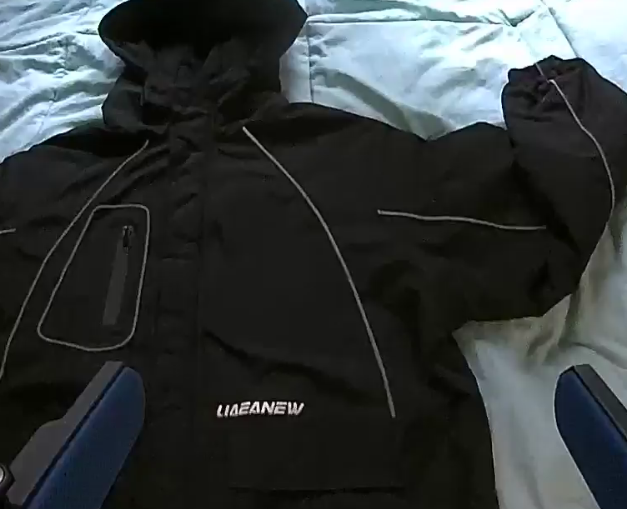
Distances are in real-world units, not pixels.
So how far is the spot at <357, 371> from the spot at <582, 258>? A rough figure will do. 239 mm.
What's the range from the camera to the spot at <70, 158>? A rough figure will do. 561 mm.
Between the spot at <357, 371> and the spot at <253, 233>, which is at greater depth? The spot at <253, 233>.
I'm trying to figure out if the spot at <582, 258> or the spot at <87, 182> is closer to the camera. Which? The spot at <582, 258>.
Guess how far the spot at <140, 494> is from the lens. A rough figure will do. 378 mm.
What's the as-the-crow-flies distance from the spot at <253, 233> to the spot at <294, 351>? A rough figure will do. 130 mm.
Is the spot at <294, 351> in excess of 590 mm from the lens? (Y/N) N.
